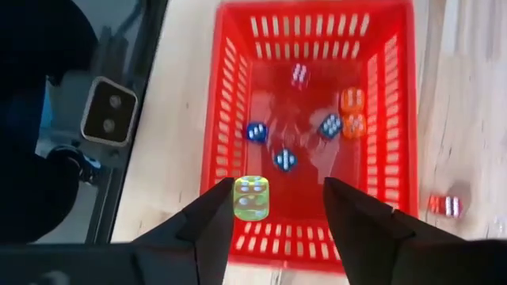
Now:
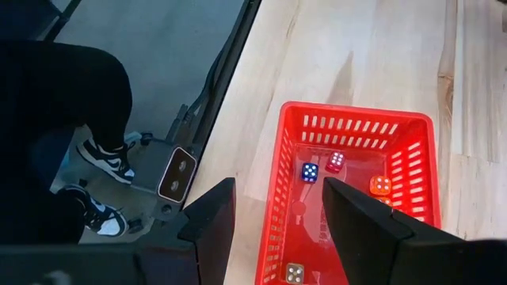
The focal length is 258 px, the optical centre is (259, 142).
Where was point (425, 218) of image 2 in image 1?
[399, 132]
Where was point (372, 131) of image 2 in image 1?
[340, 32]
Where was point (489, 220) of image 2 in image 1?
[480, 129]
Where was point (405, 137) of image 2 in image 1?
[381, 32]
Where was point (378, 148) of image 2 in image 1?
[350, 56]
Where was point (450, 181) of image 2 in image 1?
[438, 88]
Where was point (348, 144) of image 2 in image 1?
[314, 55]
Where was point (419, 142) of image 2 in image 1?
[396, 36]
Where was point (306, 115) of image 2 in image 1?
[252, 18]
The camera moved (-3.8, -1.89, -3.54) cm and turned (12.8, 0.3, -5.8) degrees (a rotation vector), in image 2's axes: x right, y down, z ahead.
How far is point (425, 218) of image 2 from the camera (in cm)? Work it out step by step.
Match in image 1: (399, 132)
Lens distortion: small
With the camera's turn undone = (399, 132) rotated by (-12.8, -0.3, 5.8) degrees = (398, 205)
Parallax in x = 398 - 425 = -27 px
Pixels from centre = 398 - 259 = 139 px
Depth = (focal length × move right - pixels from centre × move ahead) / parallax = (258 × (-3.8) - 139 × (-3.54)) / (-27) = (-980.4 - (-492.06)) / (-27) = -488.34 / (-27) = 18.1 cm
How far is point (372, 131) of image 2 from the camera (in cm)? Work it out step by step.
Match in image 1: (340, 32)
Lens distortion: small
With the camera's turn undone = (340, 32) rotated by (-12.8, -0.3, 5.8) degrees = (341, 103)
Parallax in x = 341 - 372 = -31 px
Pixels from centre = 341 - 259 = 82 px
Depth = (focal length × move right - pixels from centre × move ahead) / parallax = (258 × (-3.8) - 82 × (-3.54)) / (-31) = (-980.4 - (-290.28)) / (-31) = -690.12 / (-31) = 22.3 cm
